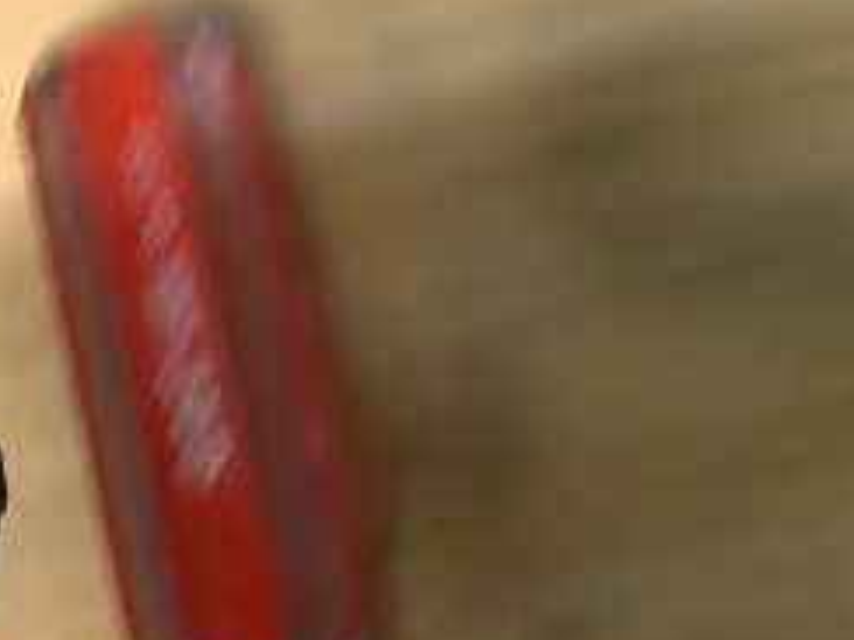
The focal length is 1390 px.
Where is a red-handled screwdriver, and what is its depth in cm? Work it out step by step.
Location: (208, 435)
Opposite edges: (126, 623), (383, 569)
Apparent size = √((383 - 126)² + (623 - 569)²) = 263 px
Actual size ≈ 2.6 cm
Distance from the camera = focal length · actual size / apparent size = 1390 · 2.6 / 263 = 13.7 cm
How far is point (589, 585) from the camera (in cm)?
13.7
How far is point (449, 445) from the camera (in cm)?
14.2
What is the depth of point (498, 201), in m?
0.145
